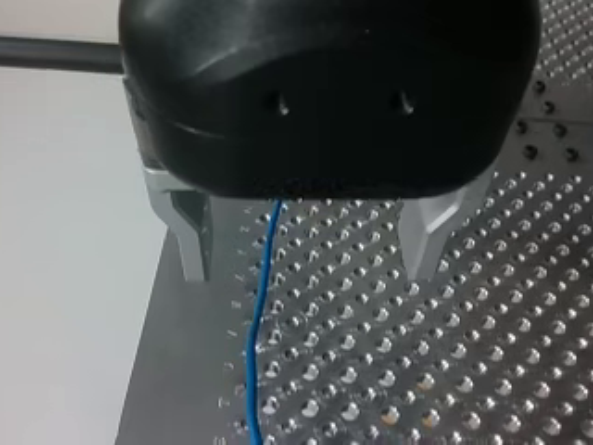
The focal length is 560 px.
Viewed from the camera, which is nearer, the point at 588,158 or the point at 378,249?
the point at 378,249

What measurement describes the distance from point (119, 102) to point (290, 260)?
241 mm

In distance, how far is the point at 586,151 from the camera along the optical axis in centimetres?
44.2

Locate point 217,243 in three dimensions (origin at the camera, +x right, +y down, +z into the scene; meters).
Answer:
(-0.049, 0.013, 0.351)

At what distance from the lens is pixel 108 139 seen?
1.443 feet

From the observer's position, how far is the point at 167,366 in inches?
11.44

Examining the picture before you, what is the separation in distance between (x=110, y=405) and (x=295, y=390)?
9.4 cm

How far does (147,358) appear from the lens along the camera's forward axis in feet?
0.959

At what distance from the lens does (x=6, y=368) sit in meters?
0.288

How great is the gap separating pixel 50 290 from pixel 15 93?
9.35 inches

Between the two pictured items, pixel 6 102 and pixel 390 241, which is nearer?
pixel 390 241

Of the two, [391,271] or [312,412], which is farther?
[391,271]

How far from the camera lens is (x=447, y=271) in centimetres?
34.8

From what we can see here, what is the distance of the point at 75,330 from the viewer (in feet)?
1.006

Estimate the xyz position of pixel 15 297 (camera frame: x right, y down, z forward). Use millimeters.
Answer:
(-163, 44, 320)

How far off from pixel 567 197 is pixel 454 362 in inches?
6.68

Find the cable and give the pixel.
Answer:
(260,314)

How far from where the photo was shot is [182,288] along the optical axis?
0.326 metres
